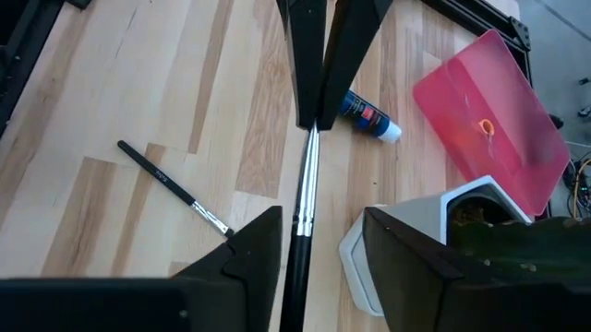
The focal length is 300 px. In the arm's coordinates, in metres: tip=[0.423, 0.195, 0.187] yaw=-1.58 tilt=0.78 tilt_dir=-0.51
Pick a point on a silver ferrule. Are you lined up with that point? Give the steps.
Silver ferrule: pixel (305, 210)
Where the gripper would land if lowered vertically: (215, 243)
Offset right in the picture ≈ -0.015 m (measured parallel to the ground, though from here the point appears right of the landing spot)
Offset up in the picture ≈ 0.000 m
Picture right, in the arm's axes = (cos(yaw), sin(yaw)) = (cos(-1.58), sin(-1.58)) = (-0.009, -1.000)
Picture up, in the arm's axes = (-sin(yaw), cos(yaw)) = (1.000, -0.009)
Move = offset right × picture right + offset up × picture up = -0.015 × (-0.009, -1.000) + 0.000 × (1.000, -0.009) = (0.000, 0.015) m
Goal = tip + move = (0.423, 0.195) + (0.000, 0.015) = (0.423, 0.210) m
Length of the move = √(0.000² + 0.015²) = 0.015 m
Lined up (within 0.02 m)? 0.015 < 0.02, so yes
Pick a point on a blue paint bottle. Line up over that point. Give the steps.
Blue paint bottle: pixel (372, 121)
Where the gripper would land if lowered vertically: (215, 243)
Offset right in the picture ≈ 0.172 m
Offset up in the picture ≈ 0.149 m
Picture right, in the arm's axes = (cos(yaw), sin(yaw)) = (cos(-1.58), sin(-1.58)) = (-0.009, -1.000)
Picture up, in the arm's axes = (-sin(yaw), cos(yaw)) = (1.000, -0.009)
Move = offset right × picture right + offset up × picture up = 0.172 × (-0.009, -1.000) + 0.149 × (1.000, -0.009) = (0.147, -0.173) m
Goal = tip + move = (0.423, 0.195) + (0.147, -0.173) = (0.570, 0.022) m
Length of the move = √(0.147² + (-0.173)²) = 0.227 m
Already lined up (within 0.02 m)? 0.227 ≥ 0.02, so no
